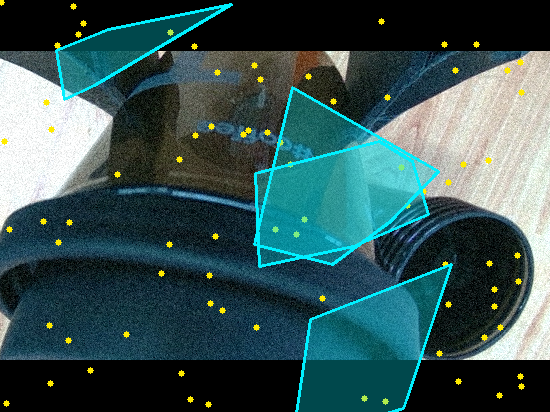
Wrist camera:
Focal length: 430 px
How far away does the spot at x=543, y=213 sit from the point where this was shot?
405 mm
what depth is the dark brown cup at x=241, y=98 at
94 mm
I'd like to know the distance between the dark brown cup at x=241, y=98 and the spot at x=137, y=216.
42 mm
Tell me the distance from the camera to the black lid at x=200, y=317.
64 mm
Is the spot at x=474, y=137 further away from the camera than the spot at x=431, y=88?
Yes
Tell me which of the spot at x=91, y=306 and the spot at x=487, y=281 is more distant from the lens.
The spot at x=487, y=281
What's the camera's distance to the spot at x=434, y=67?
83 mm
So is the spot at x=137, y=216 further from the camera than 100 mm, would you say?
No
